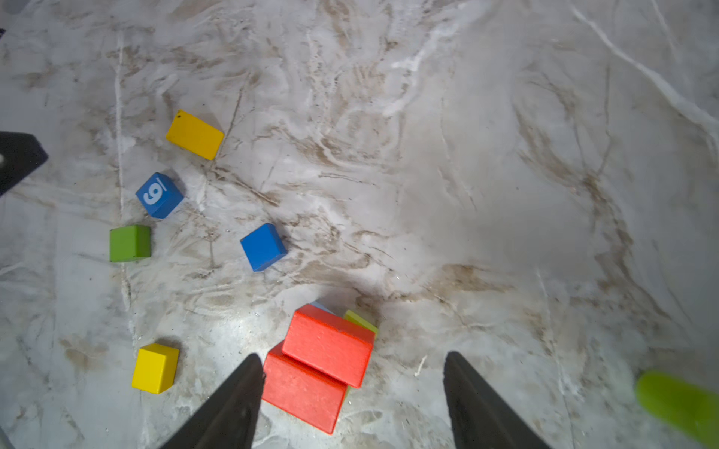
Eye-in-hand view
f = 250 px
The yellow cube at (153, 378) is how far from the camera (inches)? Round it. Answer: about 9 inches
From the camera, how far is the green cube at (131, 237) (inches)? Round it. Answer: about 9 inches
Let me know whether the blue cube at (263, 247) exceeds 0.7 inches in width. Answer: yes
